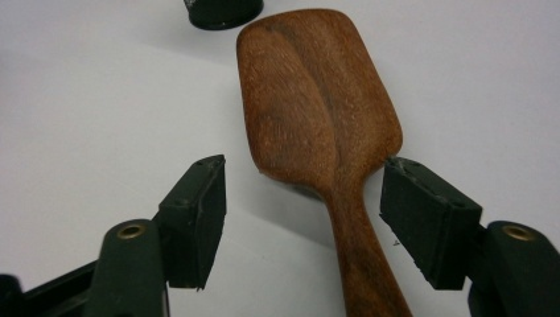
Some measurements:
From where the picture was taken, the wooden hairbrush at (322, 119) is about 14.7 centimetres away.
In the real scene, point (32, 231) and the wooden hairbrush at (322, 119) are separated by 18.6 centimetres, point to point.
Between point (227, 272) and point (507, 54), the greater distance from the camera belongs to point (507, 54).
Looking through the camera, point (252, 289) is about 14.0 centimetres away.
Of point (317, 169) and point (521, 41), the shallower in depth is point (317, 169).
The estimated depth of point (322, 211) from the camera is 16.1 centimetres.
Point (32, 231) has a depth from the camera of 17.3 centimetres.
distance from point (227, 272) to point (521, 41) is roughly 28.1 centimetres
